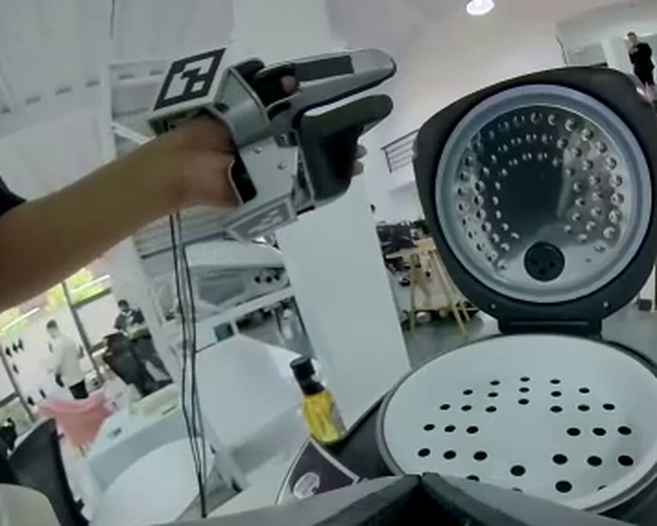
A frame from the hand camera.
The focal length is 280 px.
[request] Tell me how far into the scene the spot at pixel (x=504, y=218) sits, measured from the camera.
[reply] 27.9 cm.
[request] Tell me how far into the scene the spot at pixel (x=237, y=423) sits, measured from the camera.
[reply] 97.3 cm.
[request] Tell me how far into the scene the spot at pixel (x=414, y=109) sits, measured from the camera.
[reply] 686.3 cm.
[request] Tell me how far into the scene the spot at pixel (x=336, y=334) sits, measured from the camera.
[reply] 87.4 cm.
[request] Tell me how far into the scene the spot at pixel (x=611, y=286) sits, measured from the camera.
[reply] 19.0 cm.
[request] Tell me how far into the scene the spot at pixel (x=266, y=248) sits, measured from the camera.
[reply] 111.9 cm.
